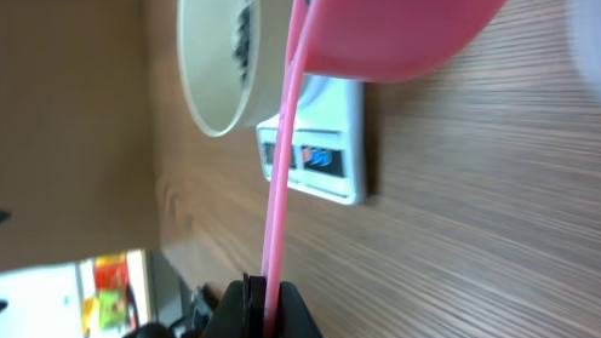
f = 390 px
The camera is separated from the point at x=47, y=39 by 87.0 centimeters.
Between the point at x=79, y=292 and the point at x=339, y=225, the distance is 252.2 centimeters.
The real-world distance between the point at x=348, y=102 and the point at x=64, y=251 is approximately 95.8 centimeters.
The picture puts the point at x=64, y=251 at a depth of 96.3 centimeters.
